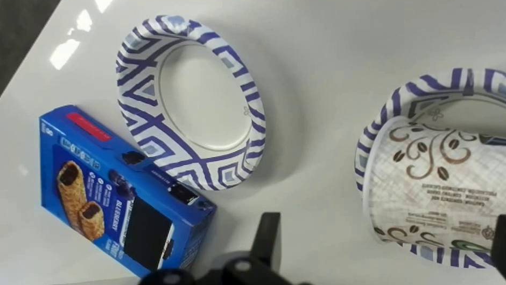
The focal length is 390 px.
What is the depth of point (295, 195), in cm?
37.8
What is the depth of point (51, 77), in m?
0.430
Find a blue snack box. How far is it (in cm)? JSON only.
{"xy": [140, 215], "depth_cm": 41.9}
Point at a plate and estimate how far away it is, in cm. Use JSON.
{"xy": [193, 112], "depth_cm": 37.3}
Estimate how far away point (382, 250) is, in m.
0.373
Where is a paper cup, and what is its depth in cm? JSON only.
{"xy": [449, 179], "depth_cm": 21.5}
